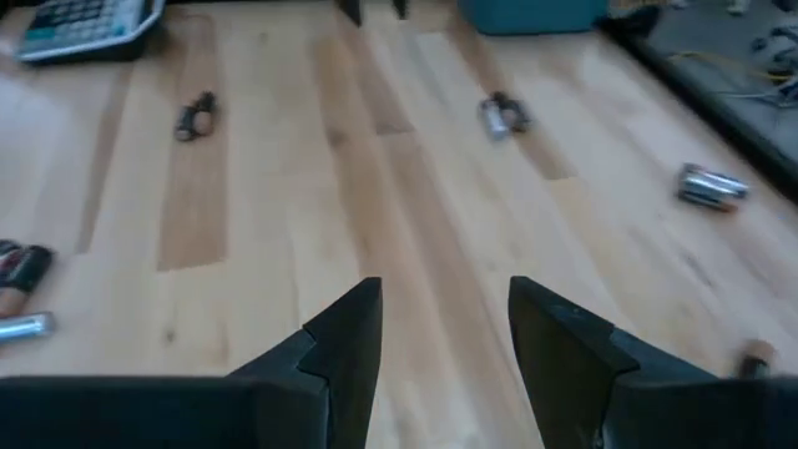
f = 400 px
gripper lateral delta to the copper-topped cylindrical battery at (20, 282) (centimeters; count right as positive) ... -25
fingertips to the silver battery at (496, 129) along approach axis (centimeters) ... 29
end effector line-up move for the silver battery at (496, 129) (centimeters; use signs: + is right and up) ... (8, 1)
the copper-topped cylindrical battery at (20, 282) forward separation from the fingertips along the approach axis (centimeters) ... 12
